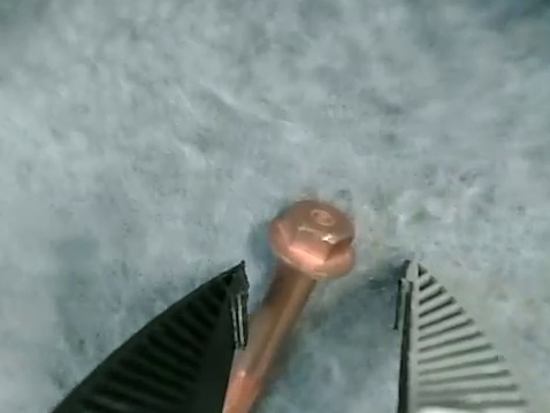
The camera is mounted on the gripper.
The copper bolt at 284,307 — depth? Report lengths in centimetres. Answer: About 12.5 cm from the camera.
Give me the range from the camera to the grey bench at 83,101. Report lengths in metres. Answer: I'd say 0.125 m.
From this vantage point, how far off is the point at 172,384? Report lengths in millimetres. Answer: It's roughly 92 mm from the lens.
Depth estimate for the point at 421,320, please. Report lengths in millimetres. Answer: Approximately 101 mm.
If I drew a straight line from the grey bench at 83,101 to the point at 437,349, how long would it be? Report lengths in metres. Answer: That's roughly 0.096 m.
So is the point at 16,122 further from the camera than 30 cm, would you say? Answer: No.
